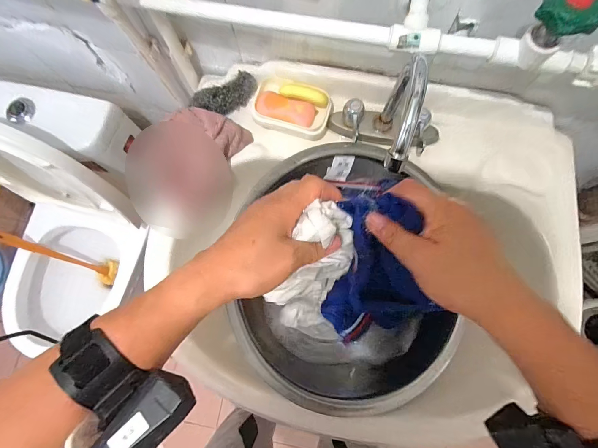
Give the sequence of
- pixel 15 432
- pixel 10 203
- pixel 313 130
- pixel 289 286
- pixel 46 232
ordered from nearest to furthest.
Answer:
pixel 15 432
pixel 289 286
pixel 313 130
pixel 46 232
pixel 10 203

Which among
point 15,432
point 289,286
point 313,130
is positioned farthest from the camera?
point 313,130

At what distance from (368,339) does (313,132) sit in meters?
0.354

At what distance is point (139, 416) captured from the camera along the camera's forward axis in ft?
0.678

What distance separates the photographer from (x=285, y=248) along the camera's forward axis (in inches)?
10.11

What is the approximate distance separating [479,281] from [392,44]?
284 millimetres

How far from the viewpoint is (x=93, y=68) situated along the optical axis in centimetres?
67.5

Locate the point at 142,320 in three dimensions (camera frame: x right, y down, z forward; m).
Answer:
(-0.109, 0.067, 0.225)

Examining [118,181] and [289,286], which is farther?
[118,181]

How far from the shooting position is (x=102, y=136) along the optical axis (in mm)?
712

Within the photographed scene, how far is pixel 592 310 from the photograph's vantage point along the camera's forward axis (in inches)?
40.10

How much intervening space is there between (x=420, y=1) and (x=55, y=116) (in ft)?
2.427

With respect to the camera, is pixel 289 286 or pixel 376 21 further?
pixel 376 21

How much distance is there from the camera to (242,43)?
520 millimetres

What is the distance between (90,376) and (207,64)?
55.4 centimetres

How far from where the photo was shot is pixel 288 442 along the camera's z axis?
3.565 ft

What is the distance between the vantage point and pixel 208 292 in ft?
0.779

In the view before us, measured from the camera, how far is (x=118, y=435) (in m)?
0.202

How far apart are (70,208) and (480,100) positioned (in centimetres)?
116.2

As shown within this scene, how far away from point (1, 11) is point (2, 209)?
1178 mm

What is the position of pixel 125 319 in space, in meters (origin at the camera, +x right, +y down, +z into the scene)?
(-0.122, 0.067, 0.227)

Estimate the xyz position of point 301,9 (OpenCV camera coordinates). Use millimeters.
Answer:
(3, -285, 428)

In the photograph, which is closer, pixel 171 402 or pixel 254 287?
pixel 171 402
